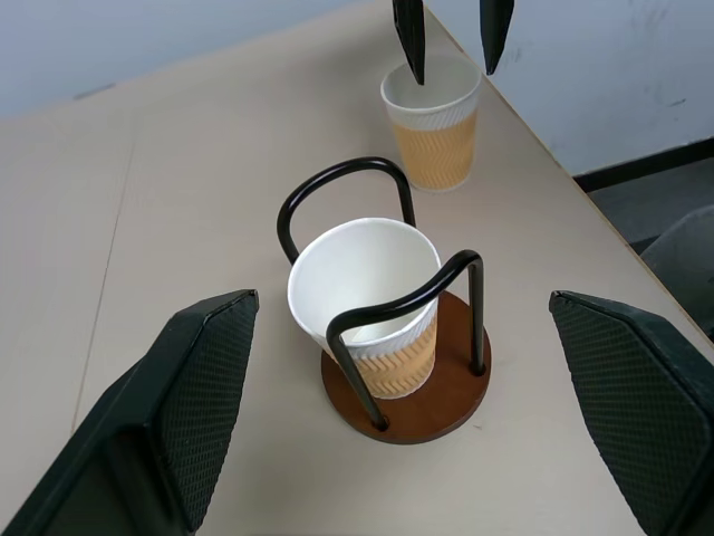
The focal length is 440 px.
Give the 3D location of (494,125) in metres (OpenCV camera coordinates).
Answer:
(0.124, -0.131, 0.399)

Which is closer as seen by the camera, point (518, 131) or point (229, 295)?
point (229, 295)

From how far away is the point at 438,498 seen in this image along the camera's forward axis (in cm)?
23.3

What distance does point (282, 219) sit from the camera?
0.21m

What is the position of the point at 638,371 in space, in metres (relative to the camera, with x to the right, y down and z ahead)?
(0.046, 0.017, 0.072)

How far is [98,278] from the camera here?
0.39 m

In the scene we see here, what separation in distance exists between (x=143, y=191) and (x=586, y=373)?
1.514ft

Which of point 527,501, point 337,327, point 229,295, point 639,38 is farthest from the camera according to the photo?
point 639,38

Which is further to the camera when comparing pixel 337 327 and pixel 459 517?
pixel 459 517

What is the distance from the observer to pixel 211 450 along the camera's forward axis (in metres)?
0.08

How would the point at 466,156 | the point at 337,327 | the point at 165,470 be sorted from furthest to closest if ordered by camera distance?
the point at 466,156 > the point at 337,327 > the point at 165,470

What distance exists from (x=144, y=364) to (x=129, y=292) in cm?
34.1

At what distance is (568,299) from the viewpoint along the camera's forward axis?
0.10 meters

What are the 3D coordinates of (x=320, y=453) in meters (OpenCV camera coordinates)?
(-0.022, 0.108, 0.257)

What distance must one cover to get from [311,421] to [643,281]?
0.23 metres

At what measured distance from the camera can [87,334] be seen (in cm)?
35.0

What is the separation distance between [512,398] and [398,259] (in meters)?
0.11

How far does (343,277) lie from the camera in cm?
23.8

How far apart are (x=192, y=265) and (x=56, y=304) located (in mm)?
127

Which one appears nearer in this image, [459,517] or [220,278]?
[459,517]

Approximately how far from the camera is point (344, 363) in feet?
0.61

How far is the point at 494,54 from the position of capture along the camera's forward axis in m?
0.23
